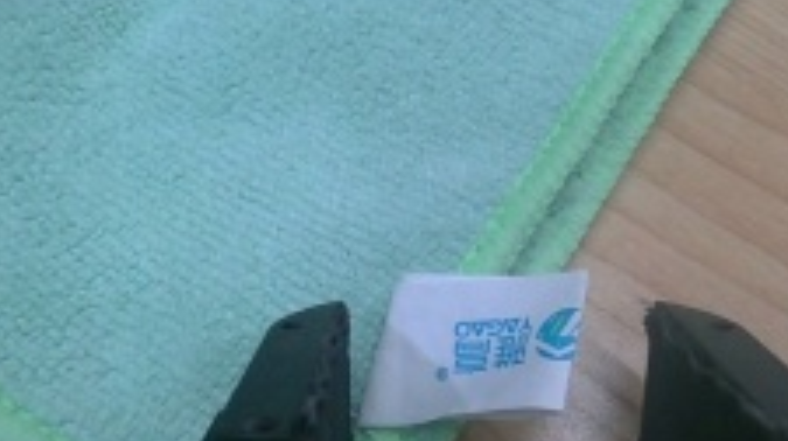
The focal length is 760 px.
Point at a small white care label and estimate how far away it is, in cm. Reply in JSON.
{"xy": [478, 348], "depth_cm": 9.4}
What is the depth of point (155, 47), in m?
0.128
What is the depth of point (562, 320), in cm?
9.1
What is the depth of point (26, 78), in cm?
12.4
